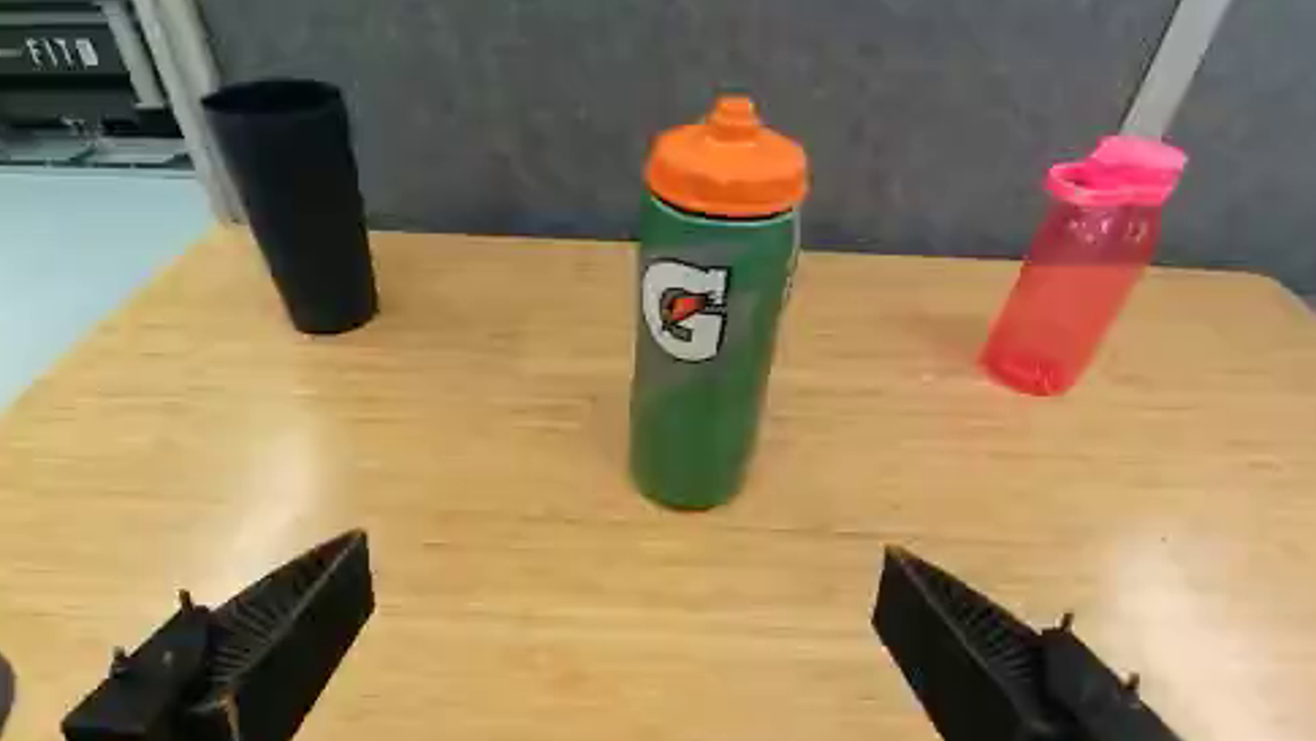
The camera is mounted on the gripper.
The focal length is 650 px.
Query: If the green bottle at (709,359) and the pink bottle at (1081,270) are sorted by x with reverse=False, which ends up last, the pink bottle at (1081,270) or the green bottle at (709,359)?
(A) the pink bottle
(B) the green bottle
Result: (A) the pink bottle
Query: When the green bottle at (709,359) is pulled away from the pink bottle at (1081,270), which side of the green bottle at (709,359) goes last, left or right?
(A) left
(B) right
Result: (B) right
